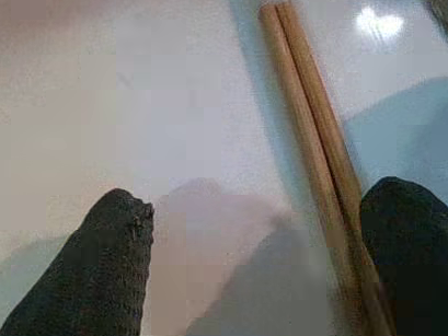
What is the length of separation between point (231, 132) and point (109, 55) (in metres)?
0.055

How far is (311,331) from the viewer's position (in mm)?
109

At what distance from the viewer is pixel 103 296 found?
0.227 feet

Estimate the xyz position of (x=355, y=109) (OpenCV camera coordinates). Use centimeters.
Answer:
(4.2, -1.9, 14.3)

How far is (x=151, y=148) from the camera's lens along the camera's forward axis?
13.7 cm

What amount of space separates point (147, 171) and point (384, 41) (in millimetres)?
97

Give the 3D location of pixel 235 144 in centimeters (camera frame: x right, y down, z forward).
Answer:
(0.4, -0.7, 13.7)

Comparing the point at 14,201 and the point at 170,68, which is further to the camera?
the point at 170,68

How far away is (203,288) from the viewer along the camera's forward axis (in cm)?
11.2

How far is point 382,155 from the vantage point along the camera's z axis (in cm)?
13.4

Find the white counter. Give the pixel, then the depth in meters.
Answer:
[68,79], 0.153 meters

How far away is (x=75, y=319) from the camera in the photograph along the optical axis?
0.062 meters

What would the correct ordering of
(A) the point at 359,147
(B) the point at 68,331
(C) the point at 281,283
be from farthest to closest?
(A) the point at 359,147 > (C) the point at 281,283 > (B) the point at 68,331

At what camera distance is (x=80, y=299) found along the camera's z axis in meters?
0.065

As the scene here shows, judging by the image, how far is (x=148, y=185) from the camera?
0.129m

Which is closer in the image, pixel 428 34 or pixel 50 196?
pixel 50 196

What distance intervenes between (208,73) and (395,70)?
6.4cm

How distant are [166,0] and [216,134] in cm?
6.7
